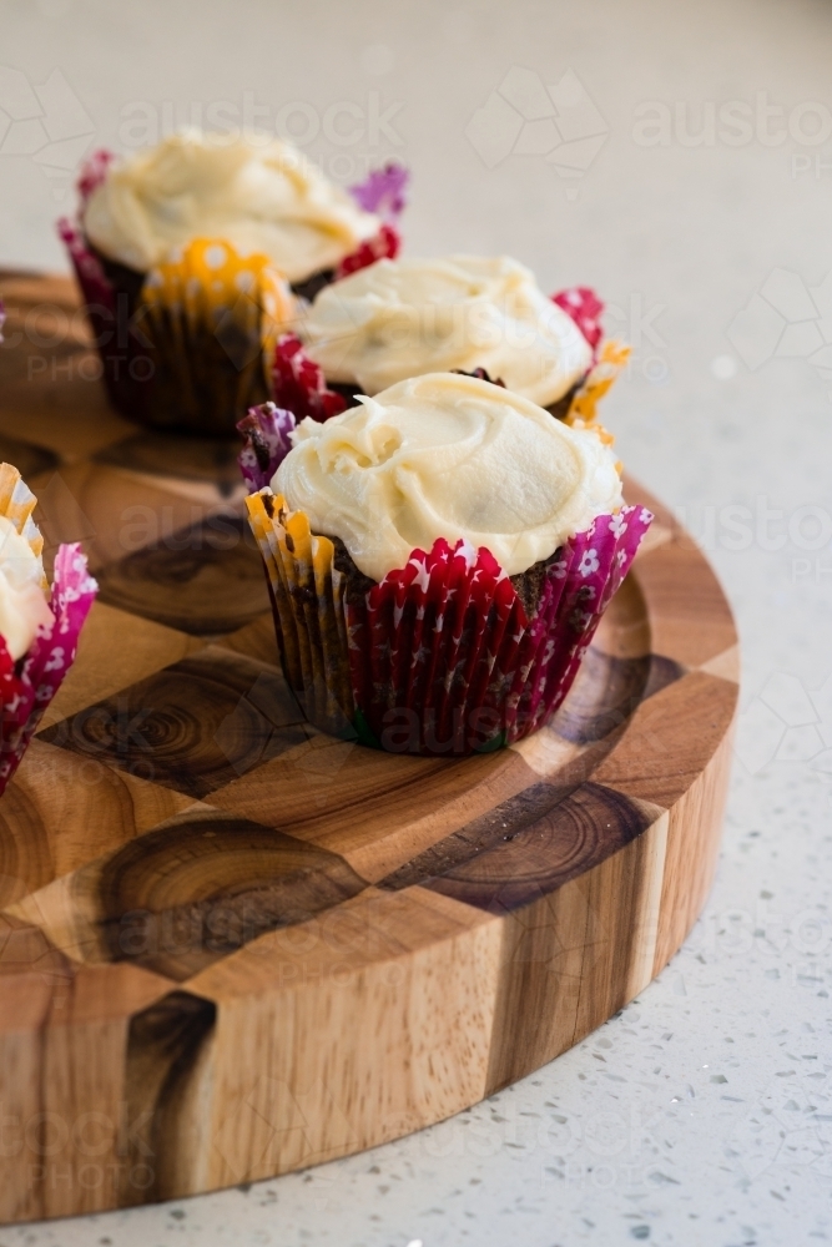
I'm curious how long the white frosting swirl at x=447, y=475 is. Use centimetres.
close to 6.6 centimetres
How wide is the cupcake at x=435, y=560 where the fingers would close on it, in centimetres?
Roughly 7.4 centimetres.
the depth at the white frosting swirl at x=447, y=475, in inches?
18.6 inches.
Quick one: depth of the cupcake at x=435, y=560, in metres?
Depth: 0.460 metres.
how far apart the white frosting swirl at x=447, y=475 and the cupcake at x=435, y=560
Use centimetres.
Roughly 2.0 centimetres in a straight line.
